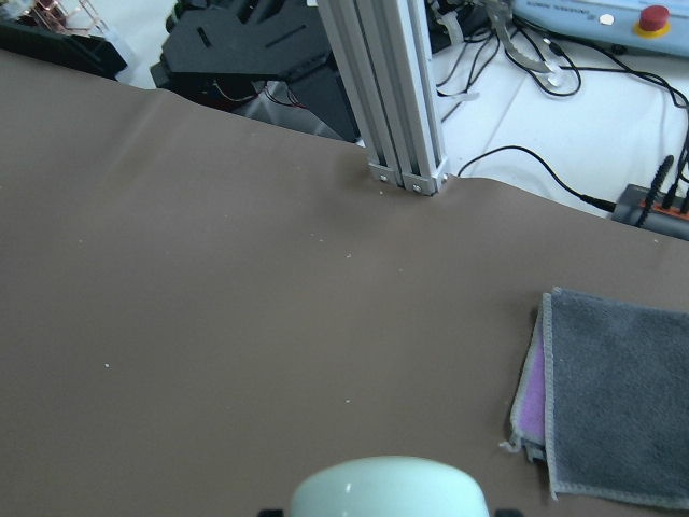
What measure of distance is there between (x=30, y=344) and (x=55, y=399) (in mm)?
76

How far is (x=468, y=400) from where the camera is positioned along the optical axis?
0.354 metres

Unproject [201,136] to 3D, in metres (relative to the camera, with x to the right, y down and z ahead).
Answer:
(-0.167, -0.140, 0.576)

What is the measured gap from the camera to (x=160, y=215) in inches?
20.88

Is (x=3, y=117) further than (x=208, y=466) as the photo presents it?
Yes

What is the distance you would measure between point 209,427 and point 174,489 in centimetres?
5.0

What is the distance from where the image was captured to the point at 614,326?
0.344 meters

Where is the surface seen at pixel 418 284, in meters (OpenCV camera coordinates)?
(0.059, 0.023, 0.409)

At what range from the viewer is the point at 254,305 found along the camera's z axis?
44.2 cm

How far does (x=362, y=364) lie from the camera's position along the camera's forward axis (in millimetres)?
388

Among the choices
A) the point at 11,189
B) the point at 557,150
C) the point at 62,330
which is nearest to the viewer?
the point at 62,330

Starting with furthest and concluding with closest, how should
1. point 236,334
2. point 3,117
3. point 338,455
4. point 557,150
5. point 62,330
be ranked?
point 3,117
point 557,150
point 62,330
point 236,334
point 338,455

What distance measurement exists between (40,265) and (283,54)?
35.9 cm

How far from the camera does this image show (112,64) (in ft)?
2.823

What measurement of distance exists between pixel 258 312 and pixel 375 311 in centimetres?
10.5

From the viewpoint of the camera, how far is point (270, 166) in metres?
0.522

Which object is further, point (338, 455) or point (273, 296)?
point (273, 296)

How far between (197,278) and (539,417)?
31.8 cm

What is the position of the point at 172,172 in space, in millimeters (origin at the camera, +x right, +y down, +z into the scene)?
(-194, -94, 558)

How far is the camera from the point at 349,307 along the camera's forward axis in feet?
1.365

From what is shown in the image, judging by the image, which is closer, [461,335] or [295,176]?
[461,335]

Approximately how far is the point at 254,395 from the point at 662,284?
0.317 meters

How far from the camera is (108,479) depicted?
39.7 cm
